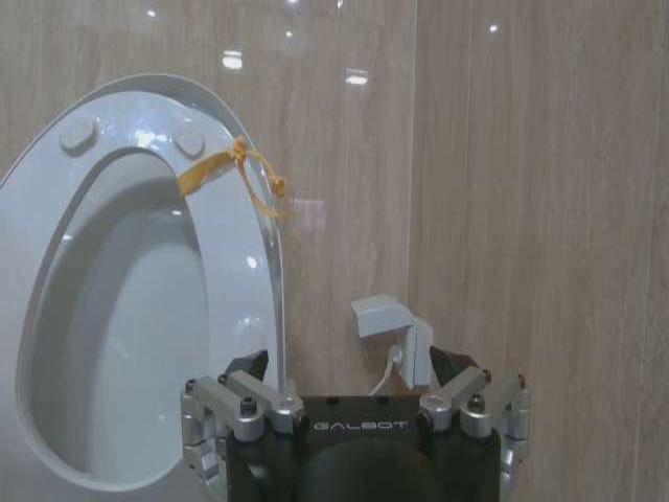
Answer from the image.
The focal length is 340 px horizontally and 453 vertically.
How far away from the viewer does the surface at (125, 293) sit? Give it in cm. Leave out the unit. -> 46.5
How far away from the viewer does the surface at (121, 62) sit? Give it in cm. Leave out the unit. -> 71.6
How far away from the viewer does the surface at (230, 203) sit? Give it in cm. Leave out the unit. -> 41.2
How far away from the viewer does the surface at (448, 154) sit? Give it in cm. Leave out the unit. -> 70.9
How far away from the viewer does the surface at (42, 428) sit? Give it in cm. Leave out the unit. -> 38.6
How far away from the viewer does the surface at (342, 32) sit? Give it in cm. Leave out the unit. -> 78.8
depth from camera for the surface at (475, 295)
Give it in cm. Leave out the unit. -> 59.0
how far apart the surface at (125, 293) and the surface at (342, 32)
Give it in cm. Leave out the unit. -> 61.9
